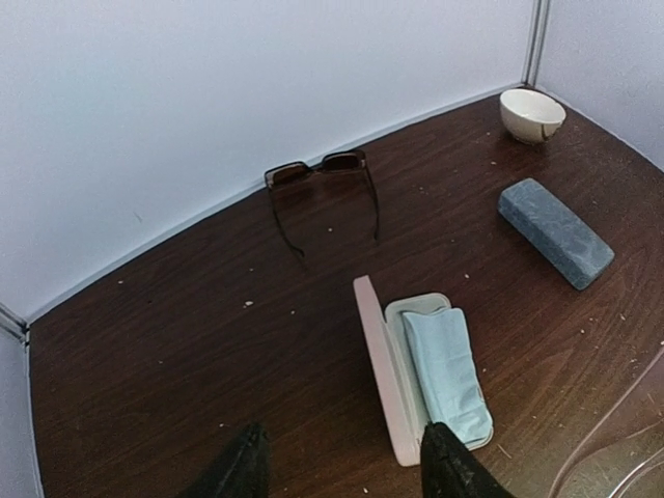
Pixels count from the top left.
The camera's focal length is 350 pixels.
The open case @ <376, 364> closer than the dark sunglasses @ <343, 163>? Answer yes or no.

Yes.

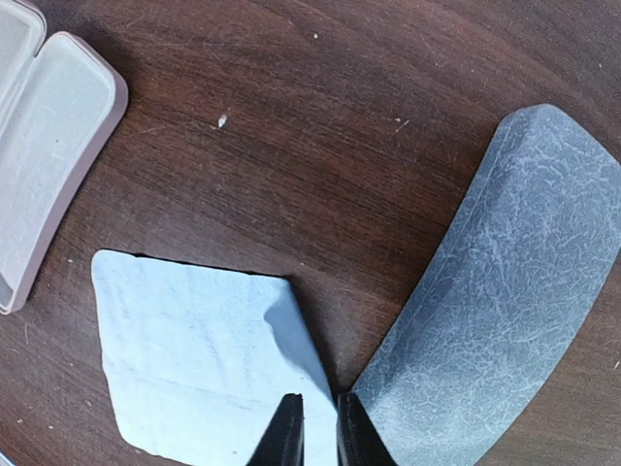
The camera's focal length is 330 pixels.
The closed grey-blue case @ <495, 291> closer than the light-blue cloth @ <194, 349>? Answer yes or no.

Yes.

